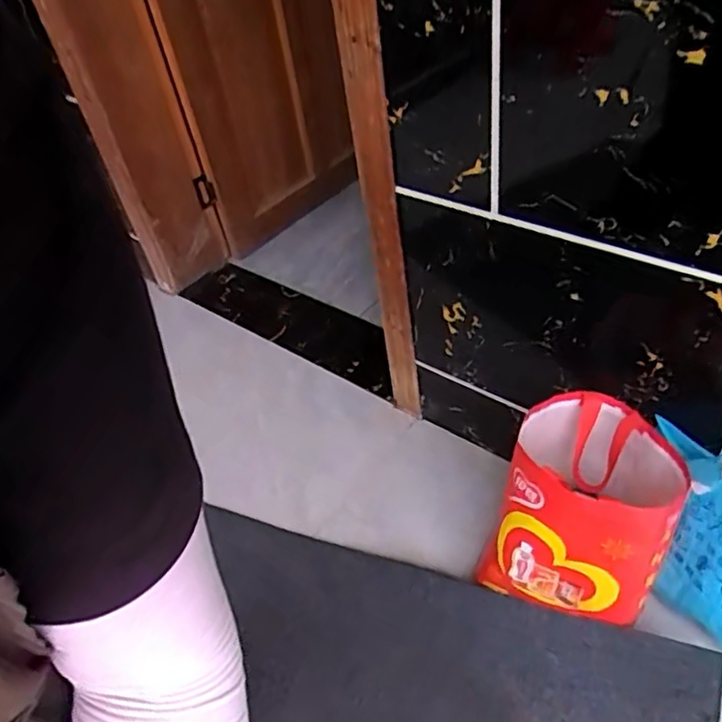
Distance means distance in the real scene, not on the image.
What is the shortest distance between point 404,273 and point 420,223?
127 mm

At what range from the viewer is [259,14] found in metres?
1.715

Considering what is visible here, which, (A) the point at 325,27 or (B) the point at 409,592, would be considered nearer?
(B) the point at 409,592

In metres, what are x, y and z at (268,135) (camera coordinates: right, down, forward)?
(-0.268, -0.655, 1.866)

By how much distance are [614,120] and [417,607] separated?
2.713 feet

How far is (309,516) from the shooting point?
4.283 feet

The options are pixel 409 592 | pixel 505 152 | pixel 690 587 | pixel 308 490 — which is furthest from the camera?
pixel 308 490

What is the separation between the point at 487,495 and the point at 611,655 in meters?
0.386

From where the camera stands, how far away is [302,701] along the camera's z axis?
41.38 inches

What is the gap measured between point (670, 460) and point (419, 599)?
484mm

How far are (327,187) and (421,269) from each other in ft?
3.499

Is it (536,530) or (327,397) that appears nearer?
(536,530)

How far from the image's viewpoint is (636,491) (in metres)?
0.956

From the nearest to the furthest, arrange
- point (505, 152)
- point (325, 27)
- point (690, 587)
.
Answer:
1. point (505, 152)
2. point (690, 587)
3. point (325, 27)

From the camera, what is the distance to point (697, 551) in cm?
95.4

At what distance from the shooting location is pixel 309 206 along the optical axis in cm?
211.6

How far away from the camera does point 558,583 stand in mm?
980

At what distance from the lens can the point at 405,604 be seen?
1134mm

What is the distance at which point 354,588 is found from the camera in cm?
118.3

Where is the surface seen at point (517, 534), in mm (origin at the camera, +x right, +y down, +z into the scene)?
(239, 264, 977)

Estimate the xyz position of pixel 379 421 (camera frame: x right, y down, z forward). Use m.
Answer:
(0.042, 0.138, 1.474)

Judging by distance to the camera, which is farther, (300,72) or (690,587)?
(300,72)

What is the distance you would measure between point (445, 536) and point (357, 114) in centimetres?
76.9
